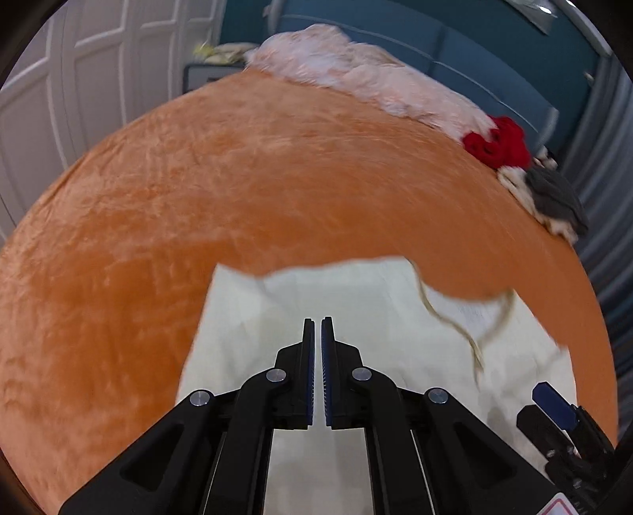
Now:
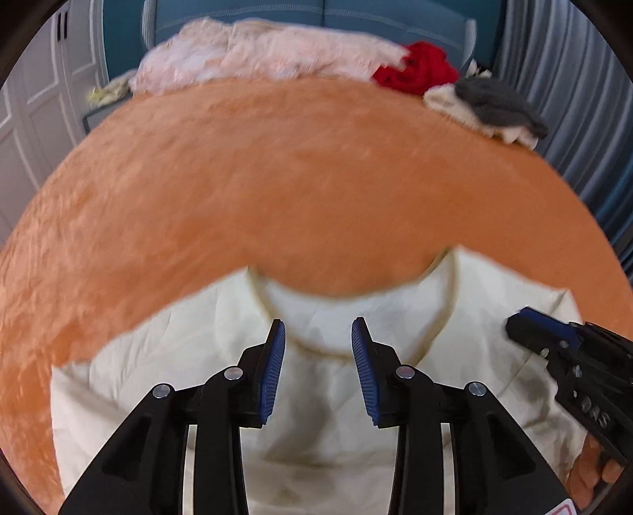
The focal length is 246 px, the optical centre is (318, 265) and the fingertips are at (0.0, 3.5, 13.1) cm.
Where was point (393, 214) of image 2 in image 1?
[473, 257]
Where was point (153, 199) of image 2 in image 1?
[311, 176]
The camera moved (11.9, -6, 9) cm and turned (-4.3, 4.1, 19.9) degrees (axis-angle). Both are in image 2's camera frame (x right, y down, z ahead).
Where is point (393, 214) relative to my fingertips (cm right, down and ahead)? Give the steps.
Same point in image 1: (473, 257)
Lens distortion: too large to triangulate
Depth: about 25.7 cm
Right of the camera: about 8.2 cm
Down from the camera: about -5.6 cm
Offset = (right, down, depth) - fingertips = (8.2, -5.6, 25.7) - (0.0, 3.5, 13.1) = (8.2, -9.1, 12.6) cm
Is that point where the fingertips would close? no
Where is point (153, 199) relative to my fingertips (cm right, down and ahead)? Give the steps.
Same point in image 1: (311, 176)
Lens distortion: too large to triangulate
Depth: about 24.3 cm
Right of the camera: about -20.1 cm
Down from the camera: about -8.1 cm
Offset = (right, down, depth) - fingertips = (-20.1, -8.1, 24.3) - (0.0, 3.5, 13.1) = (-20.1, -11.6, 11.2) cm
Is that point where the fingertips would close? no
